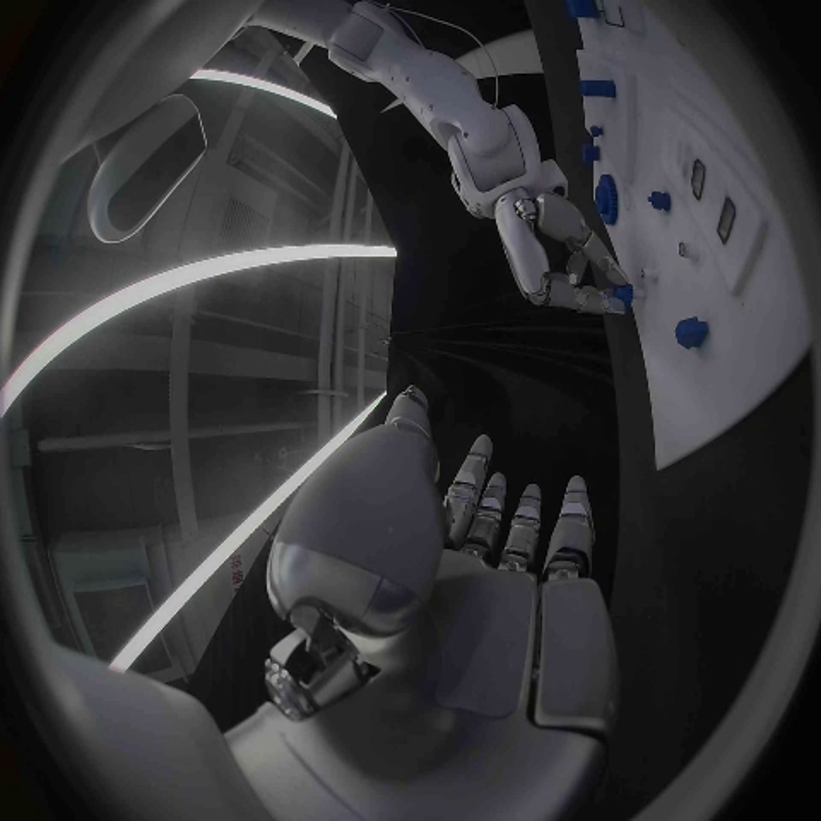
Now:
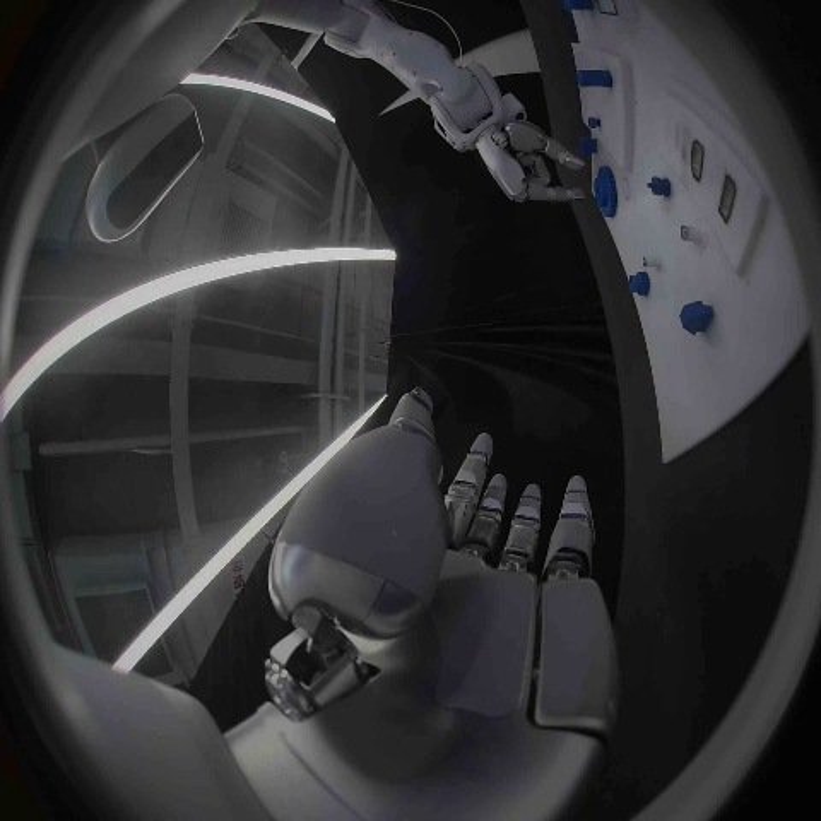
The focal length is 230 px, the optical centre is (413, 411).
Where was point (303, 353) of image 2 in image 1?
[303, 349]
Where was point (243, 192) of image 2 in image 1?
[244, 188]
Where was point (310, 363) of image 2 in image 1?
[309, 359]
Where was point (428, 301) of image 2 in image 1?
[428, 300]
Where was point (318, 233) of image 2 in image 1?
[319, 229]
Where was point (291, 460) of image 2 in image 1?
[290, 457]
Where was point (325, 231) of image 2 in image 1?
[326, 228]
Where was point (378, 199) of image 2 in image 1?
[379, 197]
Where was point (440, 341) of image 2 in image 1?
[439, 339]
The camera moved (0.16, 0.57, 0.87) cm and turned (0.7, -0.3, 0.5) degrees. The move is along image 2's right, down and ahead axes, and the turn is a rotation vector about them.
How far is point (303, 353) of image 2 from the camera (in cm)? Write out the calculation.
Match in image 1: (303, 349)
Lens distortion: too large to triangulate
Depth by eye ≈ 223.5 cm
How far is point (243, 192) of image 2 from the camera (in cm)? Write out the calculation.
Match in image 1: (244, 188)
Lens distortion: too large to triangulate
Depth by eye ≈ 154.8 cm
